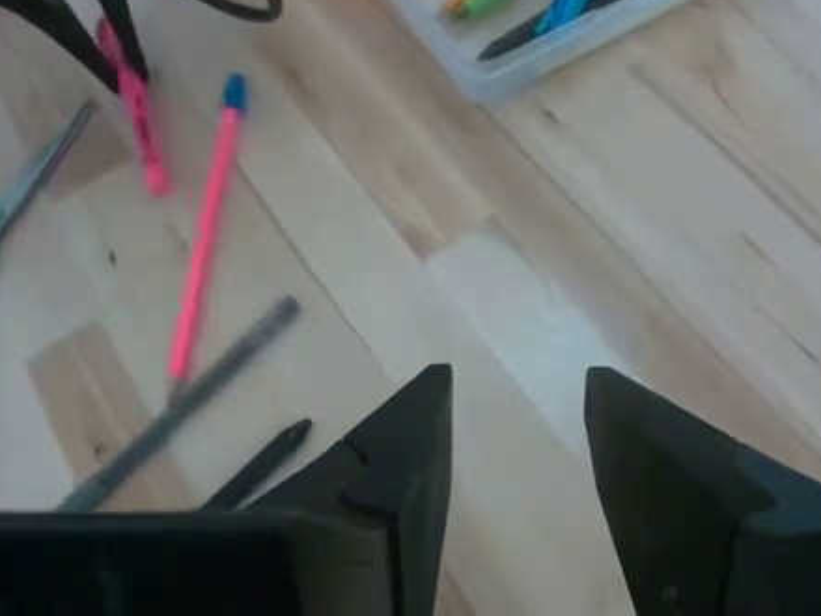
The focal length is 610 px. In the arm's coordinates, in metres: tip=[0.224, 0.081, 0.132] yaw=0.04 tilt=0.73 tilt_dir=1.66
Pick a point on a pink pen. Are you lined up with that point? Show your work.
Pink pen: at (234, 86)
Where the gripper would land, going straight down: (505, 465)
Gap right in the picture ≈ -0.147 m
Gap up in the picture ≈ 0.203 m
Picture right, in the arm's axes = (cos(yaw), sin(yaw)) = (cos(0.04), sin(0.04)) = (0.999, 0.040)
Picture up, in the arm's axes = (-sin(yaw), cos(yaw)) = (-0.040, 0.999)
Move = gap right × picture right + gap up × picture up = -0.147 × (0.999, 0.040) + 0.203 × (-0.040, 0.999) = (-0.155, 0.197) m
Goal = tip + move = (0.224, 0.081) + (-0.155, 0.197) = (0.069, 0.278) m
Length of the move = √((-0.155)² + 0.197²) = 0.251 m
Lined up (within 0.02 m)? 0.251 ≥ 0.02, so no
